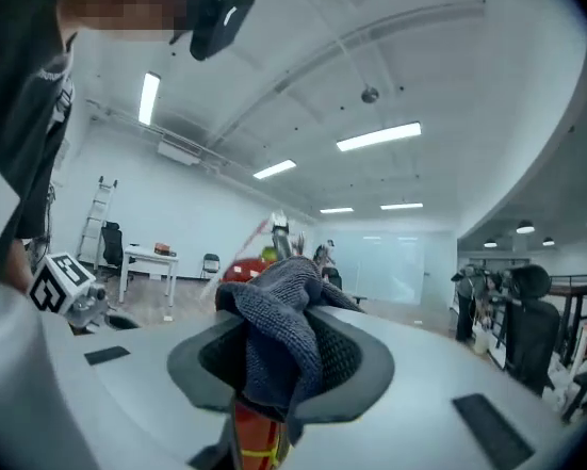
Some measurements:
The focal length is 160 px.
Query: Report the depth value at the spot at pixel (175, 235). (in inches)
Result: Estimated at 134.6 inches.
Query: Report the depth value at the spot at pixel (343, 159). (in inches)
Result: Estimated at 153.4 inches.
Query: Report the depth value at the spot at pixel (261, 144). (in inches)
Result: Estimated at 143.6 inches.
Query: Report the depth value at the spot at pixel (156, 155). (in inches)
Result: Estimated at 113.2 inches.
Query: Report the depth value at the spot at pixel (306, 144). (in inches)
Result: Estimated at 138.4 inches.
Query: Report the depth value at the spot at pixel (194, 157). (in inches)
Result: Estimated at 119.8 inches.
